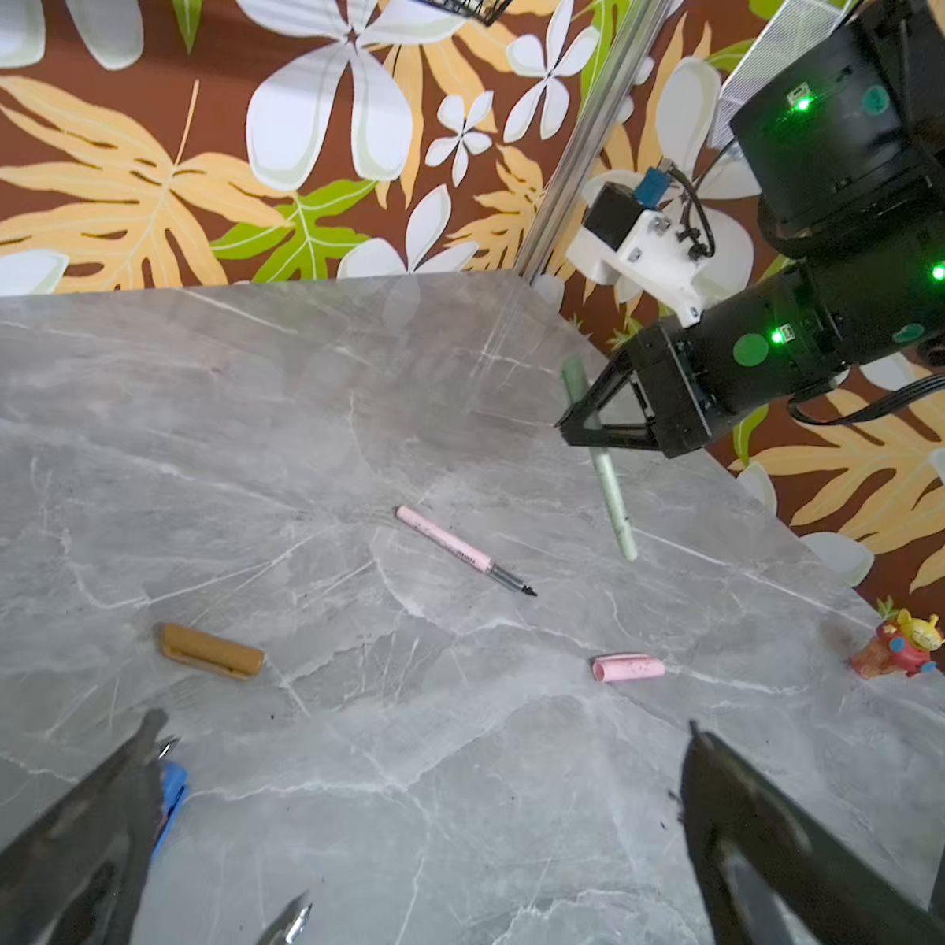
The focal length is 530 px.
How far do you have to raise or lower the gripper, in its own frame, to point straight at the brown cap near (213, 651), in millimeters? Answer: 133 mm down.
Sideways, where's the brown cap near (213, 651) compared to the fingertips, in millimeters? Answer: 114 mm left.
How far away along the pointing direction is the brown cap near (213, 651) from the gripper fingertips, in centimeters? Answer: About 16.4 cm.
